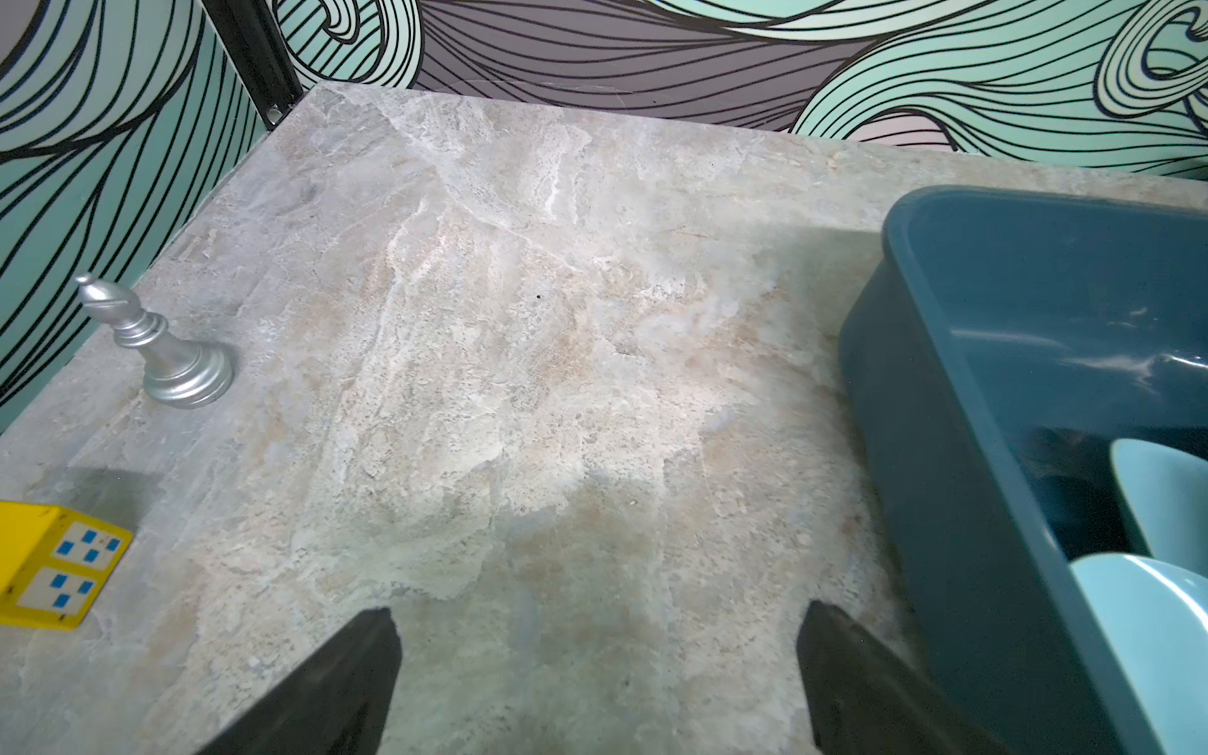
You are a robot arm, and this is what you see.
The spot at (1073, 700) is 2.4 in above the tabletop.
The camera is 6.5 in above the tabletop.
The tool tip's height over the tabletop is 2.3 in.
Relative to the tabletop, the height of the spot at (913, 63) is 1.6 in.
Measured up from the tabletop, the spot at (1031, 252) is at 1.9 in.
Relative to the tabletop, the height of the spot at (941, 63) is 1.6 in.
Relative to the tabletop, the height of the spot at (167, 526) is 0.0 in.
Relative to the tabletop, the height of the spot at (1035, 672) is 2.1 in.
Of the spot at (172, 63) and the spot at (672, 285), the spot at (672, 285) is lower.
